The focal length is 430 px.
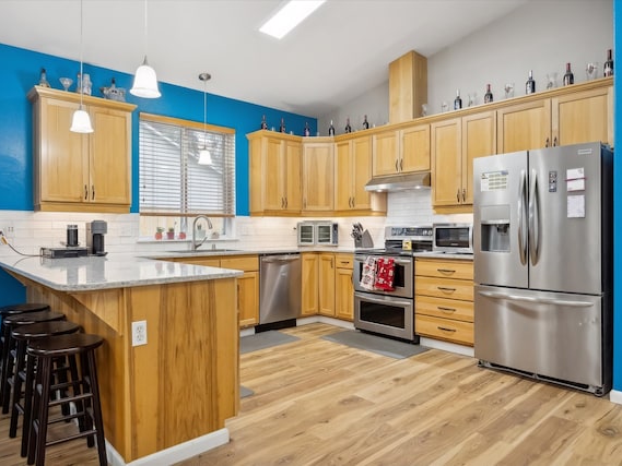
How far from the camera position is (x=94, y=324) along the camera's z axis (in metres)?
2.37

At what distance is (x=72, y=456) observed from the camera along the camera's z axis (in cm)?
224

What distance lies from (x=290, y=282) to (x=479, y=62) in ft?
10.7

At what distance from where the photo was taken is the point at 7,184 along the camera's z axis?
3.70 meters

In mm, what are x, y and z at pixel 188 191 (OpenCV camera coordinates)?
(-1463, -496, 5065)

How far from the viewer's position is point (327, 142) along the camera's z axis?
5683 millimetres

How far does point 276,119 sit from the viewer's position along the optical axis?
5.90 metres

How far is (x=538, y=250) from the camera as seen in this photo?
335 cm

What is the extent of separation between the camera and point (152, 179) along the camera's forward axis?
475cm

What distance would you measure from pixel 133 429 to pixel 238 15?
352 centimetres

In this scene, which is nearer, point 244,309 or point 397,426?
point 397,426

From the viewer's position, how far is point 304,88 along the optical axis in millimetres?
5512

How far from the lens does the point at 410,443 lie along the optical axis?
7.93 feet

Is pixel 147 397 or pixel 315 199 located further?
pixel 315 199

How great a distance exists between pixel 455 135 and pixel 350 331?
245cm

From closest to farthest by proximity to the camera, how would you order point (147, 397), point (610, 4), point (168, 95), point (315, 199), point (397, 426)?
point (147, 397) < point (397, 426) < point (610, 4) < point (168, 95) < point (315, 199)

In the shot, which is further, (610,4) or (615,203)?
(610,4)

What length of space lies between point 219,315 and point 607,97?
351 centimetres

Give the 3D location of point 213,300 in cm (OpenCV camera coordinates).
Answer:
(-54, 37, 235)

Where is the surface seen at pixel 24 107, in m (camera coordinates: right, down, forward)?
(-2.60, -1.14, 3.80)

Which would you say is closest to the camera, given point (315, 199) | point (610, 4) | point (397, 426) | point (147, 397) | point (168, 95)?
point (147, 397)

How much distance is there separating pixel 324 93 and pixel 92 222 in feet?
11.0

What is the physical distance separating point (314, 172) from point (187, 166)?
1635 mm
